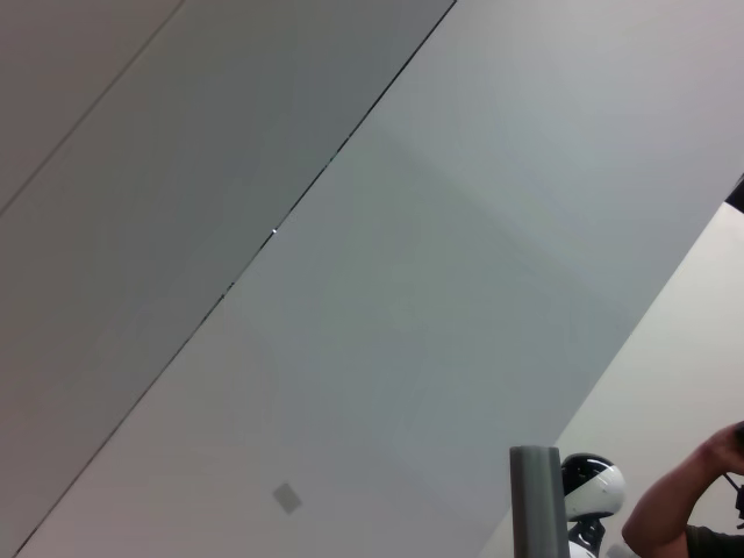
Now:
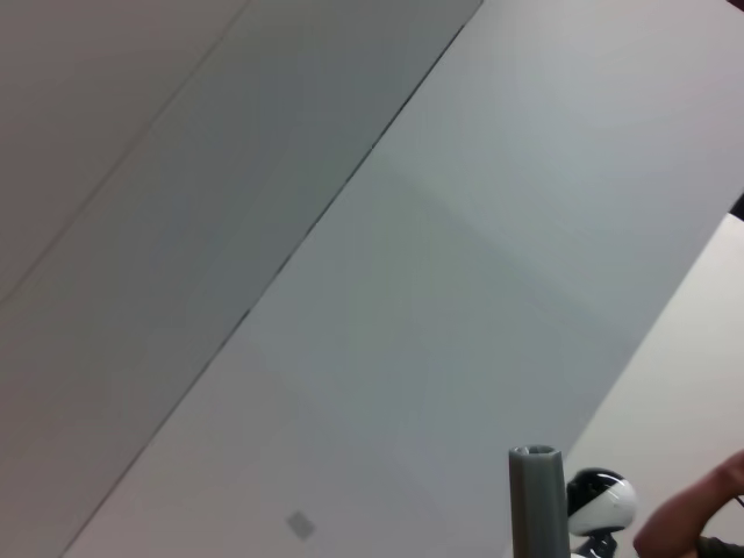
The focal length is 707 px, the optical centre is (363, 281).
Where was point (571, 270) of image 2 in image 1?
[570, 244]
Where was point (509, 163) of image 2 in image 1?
[510, 132]
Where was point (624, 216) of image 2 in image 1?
[626, 190]
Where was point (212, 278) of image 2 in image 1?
[198, 239]
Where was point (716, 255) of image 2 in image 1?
[712, 243]
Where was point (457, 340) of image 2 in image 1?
[451, 313]
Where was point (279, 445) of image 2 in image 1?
[266, 417]
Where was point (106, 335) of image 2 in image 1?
[84, 292]
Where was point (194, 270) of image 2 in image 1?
[180, 229]
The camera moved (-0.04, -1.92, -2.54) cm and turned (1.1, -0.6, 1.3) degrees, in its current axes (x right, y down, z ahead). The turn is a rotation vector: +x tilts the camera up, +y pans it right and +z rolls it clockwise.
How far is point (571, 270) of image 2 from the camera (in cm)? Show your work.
Match in image 1: (570, 244)
Lens distortion: small
Corrected for the turn = (570, 244) rotated by (-1.1, 0.6, -1.3) degrees = (577, 253)
Parallax in y = 253 - 270 = -17 px
Pixels from centre = 253 - 281 = -28 px
Depth = (focal length * move down - pixels from centre * move ahead) / parallax = (707 * (-1.92) - (-28) * (-2.54)) / (-17) = (-1357.44 - 71.12) / (-17) = -1428.56 / (-17) = 84.0 cm
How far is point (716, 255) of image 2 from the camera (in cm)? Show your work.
Match in image 1: (712, 243)
Lens distortion: small
Corrected for the turn = (712, 243) rotated by (-1.1, 0.6, -1.3) degrees = (720, 248)
Parallax in y = 248 - 255 = -7 px, too small to triangulate
Depth by eye ~ 263.6 cm
